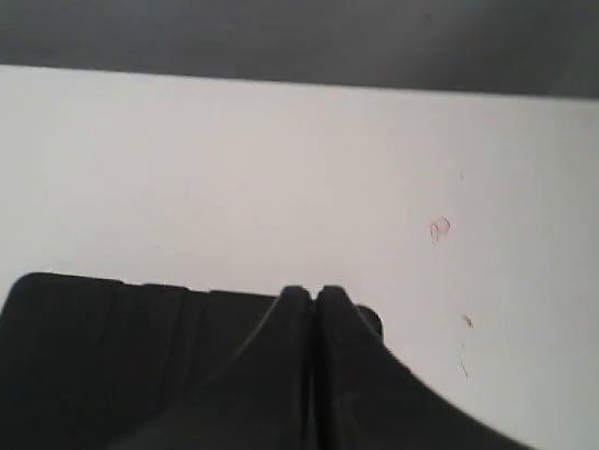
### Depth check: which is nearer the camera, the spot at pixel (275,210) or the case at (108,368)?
The case at (108,368), by the look of it.

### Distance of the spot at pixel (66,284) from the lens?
Maybe 12 inches.

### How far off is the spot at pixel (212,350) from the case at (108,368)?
Looks like 2 inches.

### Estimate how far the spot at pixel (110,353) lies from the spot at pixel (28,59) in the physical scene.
It comes to 29 inches.

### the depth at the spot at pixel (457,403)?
Estimated at 13 inches.

